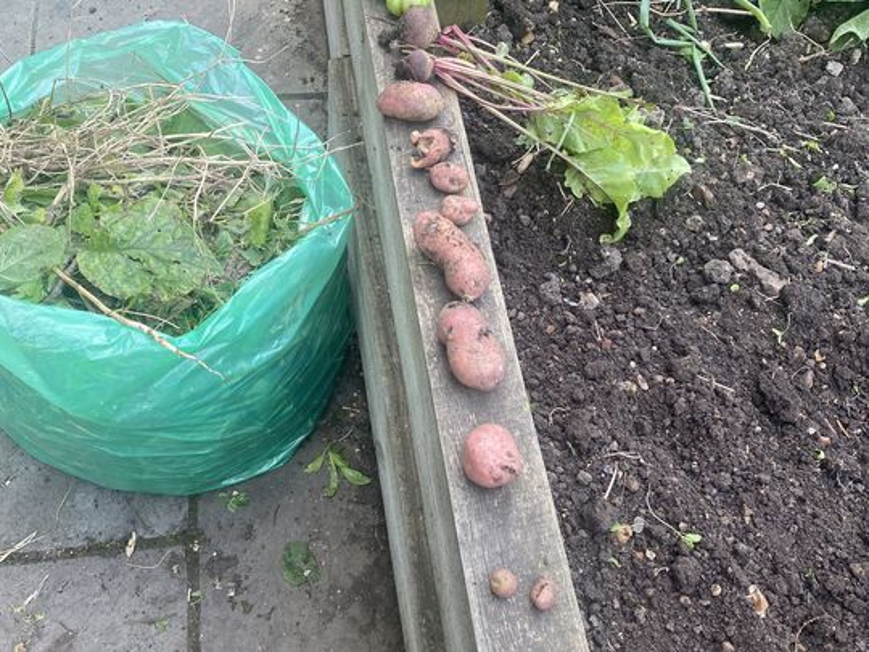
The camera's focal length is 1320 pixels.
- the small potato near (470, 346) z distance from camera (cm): 138
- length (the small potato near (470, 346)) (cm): 10
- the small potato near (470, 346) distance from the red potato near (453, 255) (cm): 11
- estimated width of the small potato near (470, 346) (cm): 5
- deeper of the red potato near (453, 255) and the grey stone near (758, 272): grey stone
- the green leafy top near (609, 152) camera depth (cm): 164
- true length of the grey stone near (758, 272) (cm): 8
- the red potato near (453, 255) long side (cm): 11
